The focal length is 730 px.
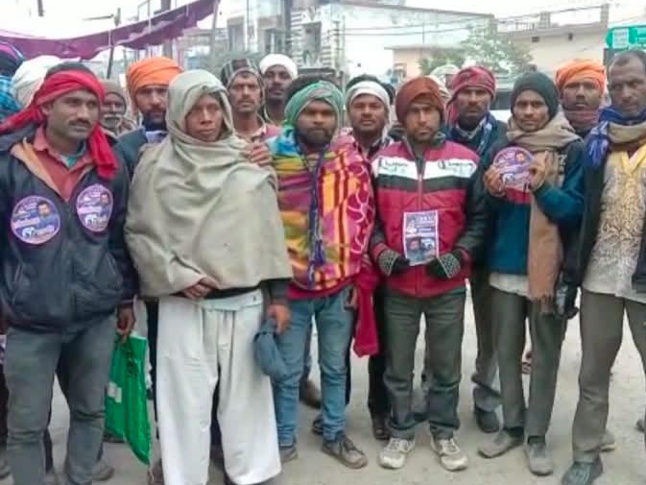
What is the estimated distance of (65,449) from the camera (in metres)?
3.77

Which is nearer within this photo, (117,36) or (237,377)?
(237,377)

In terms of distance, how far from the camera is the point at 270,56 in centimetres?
486

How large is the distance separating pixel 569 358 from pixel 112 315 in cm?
329

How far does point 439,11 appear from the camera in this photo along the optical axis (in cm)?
4350

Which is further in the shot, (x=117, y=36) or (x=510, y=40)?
(x=510, y=40)

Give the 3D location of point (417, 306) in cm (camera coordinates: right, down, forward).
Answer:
(46, 32, 359)

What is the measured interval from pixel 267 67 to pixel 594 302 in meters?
2.50

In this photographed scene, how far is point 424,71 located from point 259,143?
90.6 ft

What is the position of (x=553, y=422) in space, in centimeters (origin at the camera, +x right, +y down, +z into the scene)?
(128, 100, 407)

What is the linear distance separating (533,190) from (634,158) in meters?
0.44

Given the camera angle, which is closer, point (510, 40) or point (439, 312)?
point (439, 312)

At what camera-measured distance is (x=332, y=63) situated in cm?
3569

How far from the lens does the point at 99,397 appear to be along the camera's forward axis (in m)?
3.07

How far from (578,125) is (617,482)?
1753mm

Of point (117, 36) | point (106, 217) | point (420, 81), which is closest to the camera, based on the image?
point (106, 217)

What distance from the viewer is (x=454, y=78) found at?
13.5 feet

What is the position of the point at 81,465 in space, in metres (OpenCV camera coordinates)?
(-1.02, 0.94, 3.12)

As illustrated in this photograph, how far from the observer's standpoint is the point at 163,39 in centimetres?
1259

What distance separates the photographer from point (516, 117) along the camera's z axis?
11.3ft

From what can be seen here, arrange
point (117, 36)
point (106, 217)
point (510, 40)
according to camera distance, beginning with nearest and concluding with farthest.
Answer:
point (106, 217) → point (117, 36) → point (510, 40)

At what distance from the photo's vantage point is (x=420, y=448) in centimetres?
378

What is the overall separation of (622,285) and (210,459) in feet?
6.88
